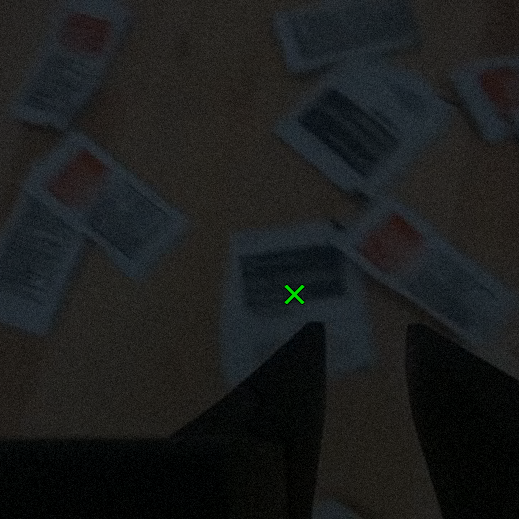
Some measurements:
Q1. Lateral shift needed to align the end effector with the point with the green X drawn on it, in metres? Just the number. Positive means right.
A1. -0.021

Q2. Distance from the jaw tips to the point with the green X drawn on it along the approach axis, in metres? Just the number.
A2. 0.060

